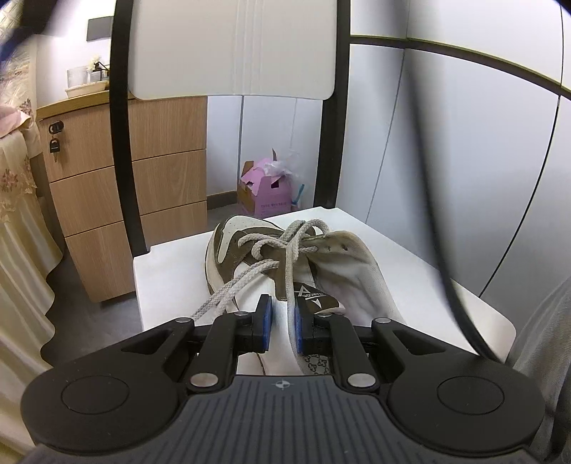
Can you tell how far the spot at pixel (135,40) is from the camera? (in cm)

The depth is 19.8 cm.

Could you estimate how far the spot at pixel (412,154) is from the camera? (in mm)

That's 520 mm.

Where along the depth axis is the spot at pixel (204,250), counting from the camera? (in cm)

Maybe 32.8 cm.

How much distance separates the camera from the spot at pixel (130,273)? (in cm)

Looks like 66.0 cm.

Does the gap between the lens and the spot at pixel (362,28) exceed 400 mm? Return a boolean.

True

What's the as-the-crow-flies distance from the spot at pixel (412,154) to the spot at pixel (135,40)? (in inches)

Roughly 21.7 in in a straight line.

